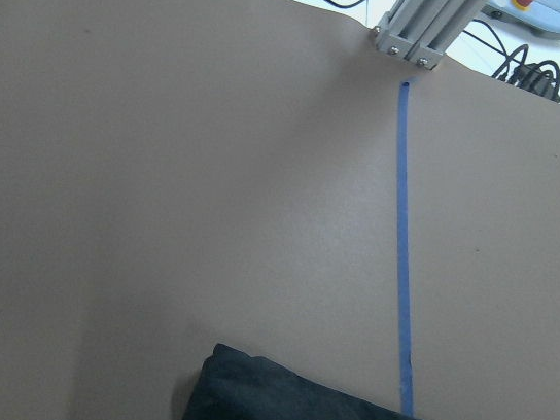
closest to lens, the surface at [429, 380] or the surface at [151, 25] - the surface at [429, 380]
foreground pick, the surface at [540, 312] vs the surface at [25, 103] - the surface at [25, 103]
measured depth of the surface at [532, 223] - 44.6 cm
